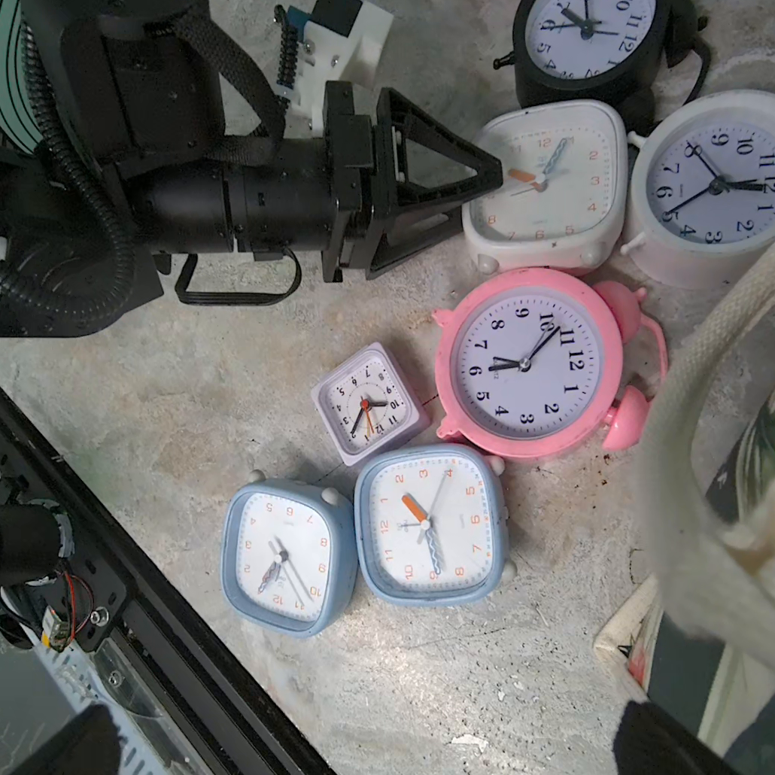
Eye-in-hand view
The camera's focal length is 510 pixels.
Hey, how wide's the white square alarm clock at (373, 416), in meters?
roughly 0.064 meters
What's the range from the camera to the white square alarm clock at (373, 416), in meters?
roughly 0.352 meters
